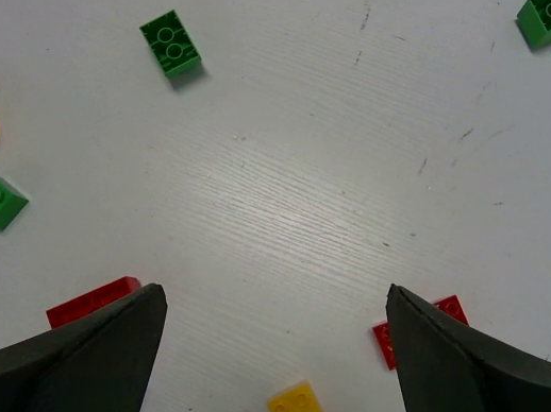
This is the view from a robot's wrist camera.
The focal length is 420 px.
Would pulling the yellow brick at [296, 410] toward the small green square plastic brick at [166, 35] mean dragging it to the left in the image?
yes
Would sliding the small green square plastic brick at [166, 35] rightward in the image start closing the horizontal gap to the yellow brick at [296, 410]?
yes
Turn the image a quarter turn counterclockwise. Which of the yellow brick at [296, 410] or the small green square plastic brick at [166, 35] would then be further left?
the small green square plastic brick
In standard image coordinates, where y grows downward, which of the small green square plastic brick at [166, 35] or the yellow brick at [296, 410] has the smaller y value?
the small green square plastic brick
